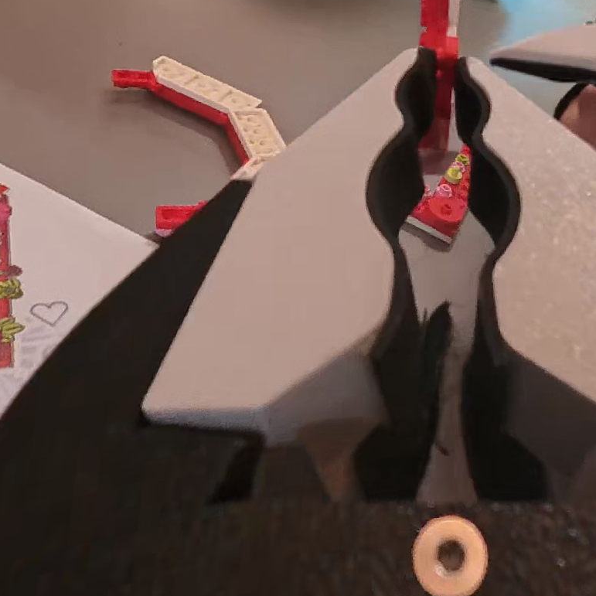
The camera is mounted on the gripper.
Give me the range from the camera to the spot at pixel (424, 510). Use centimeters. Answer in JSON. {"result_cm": 5.8}
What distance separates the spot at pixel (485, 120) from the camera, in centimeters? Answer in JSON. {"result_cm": 10.1}
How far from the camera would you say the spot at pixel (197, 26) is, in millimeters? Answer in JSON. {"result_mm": 325}
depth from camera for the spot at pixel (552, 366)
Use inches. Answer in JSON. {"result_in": 2.7}
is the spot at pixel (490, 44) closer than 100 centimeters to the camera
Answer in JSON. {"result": true}
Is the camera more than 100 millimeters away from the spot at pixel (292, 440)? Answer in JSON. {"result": false}
